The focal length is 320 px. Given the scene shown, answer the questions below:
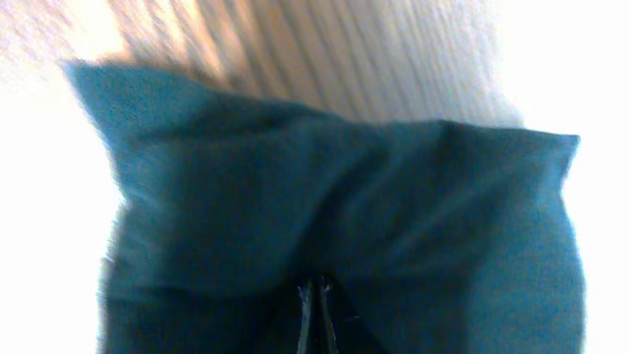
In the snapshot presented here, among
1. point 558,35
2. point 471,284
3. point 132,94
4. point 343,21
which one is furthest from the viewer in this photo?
point 558,35

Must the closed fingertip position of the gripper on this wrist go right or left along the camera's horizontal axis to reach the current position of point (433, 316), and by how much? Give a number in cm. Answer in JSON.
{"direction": "right", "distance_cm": 4.7}

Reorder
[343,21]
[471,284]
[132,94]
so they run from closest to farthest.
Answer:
[132,94] < [343,21] < [471,284]

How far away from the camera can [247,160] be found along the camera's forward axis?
9.3cm

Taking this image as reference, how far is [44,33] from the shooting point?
0.07 m

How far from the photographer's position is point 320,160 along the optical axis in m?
0.10

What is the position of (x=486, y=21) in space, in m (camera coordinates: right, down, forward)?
(0.075, -0.069, 0.139)

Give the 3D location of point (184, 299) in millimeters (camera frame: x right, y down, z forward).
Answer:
(-38, 35, 91)

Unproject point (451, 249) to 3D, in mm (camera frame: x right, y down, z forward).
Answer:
(53, 28, 125)

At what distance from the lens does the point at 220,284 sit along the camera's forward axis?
0.09 meters

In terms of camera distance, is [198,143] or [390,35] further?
[390,35]

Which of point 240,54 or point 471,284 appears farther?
point 471,284

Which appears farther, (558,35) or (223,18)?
(558,35)

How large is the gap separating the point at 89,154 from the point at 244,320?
6.3 cm

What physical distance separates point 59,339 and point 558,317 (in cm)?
19.8

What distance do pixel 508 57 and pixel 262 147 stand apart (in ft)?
0.41

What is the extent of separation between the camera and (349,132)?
0.342 ft

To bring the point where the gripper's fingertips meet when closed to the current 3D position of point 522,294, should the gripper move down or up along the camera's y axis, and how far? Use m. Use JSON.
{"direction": "down", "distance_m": 0.019}

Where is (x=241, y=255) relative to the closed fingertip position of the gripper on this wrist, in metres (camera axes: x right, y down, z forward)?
(-0.022, -0.011, 0.000)

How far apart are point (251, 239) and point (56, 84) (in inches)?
2.45

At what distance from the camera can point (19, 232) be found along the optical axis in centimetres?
7.4

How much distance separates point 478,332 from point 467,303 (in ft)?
0.05

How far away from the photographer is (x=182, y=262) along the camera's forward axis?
8.9cm

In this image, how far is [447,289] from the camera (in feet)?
0.41

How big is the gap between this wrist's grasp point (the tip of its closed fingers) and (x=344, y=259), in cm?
1.8

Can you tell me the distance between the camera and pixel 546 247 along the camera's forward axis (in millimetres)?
147
